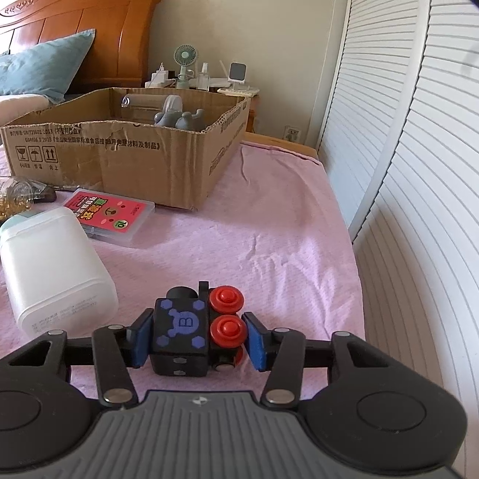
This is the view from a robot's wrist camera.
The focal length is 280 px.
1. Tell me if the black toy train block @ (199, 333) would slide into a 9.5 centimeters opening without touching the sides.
Yes.
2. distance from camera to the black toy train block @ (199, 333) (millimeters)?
Roughly 118 millimeters.
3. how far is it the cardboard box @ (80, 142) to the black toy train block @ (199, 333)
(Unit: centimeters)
Roughly 20.7 centimeters.
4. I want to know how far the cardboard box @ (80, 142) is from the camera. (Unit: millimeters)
Roughly 224 millimeters.
